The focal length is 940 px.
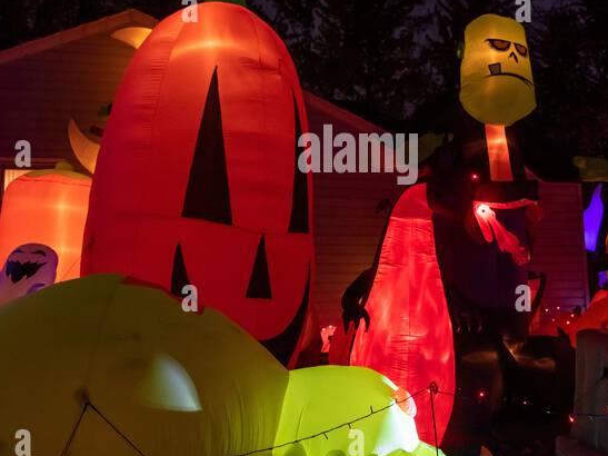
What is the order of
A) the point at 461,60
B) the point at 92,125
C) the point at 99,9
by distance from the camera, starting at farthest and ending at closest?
1. the point at 99,9
2. the point at 92,125
3. the point at 461,60

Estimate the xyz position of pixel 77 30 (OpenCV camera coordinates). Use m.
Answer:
(-2.68, -2.34, 11.28)

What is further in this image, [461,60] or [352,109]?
[352,109]

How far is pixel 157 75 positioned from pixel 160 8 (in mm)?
19476

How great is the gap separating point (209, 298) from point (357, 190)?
258 inches

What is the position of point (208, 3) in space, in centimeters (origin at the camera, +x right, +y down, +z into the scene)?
(-71, -168, 705)

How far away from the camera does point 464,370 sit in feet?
20.9

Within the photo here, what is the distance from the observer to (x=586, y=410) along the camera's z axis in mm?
6285

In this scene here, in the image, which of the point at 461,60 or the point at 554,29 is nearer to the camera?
the point at 461,60

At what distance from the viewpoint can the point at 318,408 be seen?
4.70 meters

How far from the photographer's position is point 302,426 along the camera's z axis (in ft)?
15.4

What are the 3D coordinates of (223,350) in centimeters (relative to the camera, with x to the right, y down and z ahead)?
(-38, 59, 454)

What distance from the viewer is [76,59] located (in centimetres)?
1145

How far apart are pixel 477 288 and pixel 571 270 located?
8.09m

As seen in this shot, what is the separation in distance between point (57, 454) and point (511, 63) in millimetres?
4383

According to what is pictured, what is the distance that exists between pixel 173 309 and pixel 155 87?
8.89 feet

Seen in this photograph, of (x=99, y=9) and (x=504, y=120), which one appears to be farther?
(x=99, y=9)

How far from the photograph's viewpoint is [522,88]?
6.86m

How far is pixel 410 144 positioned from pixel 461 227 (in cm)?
79

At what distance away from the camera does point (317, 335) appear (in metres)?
7.41

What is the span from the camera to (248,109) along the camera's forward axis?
22.0ft

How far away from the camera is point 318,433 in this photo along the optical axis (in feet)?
15.2

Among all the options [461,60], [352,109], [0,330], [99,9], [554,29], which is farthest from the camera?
[99,9]
